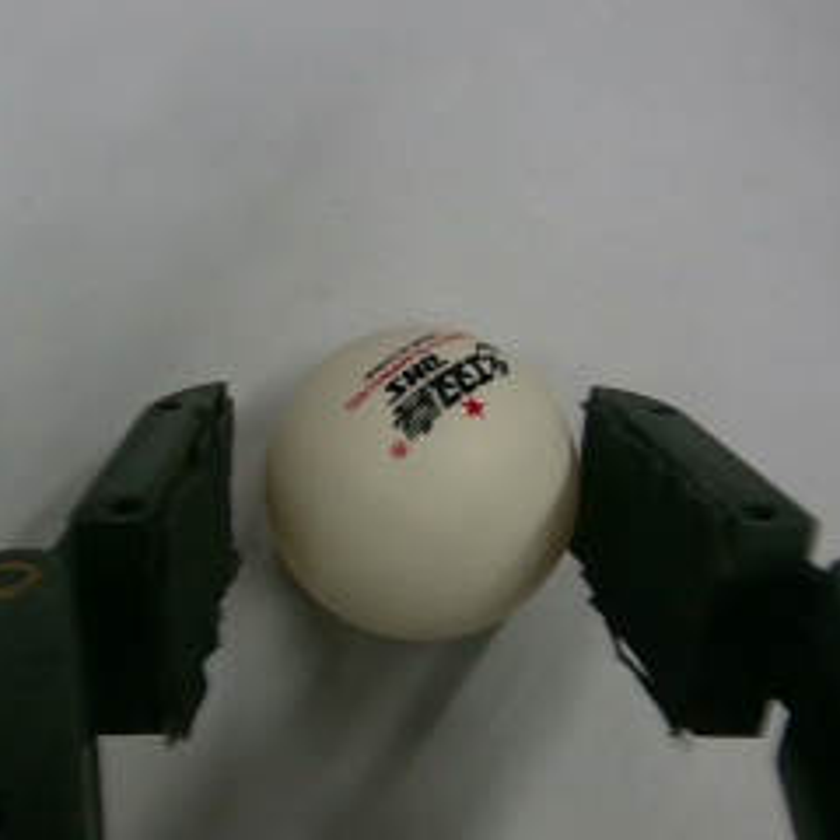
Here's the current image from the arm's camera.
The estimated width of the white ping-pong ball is 33mm.
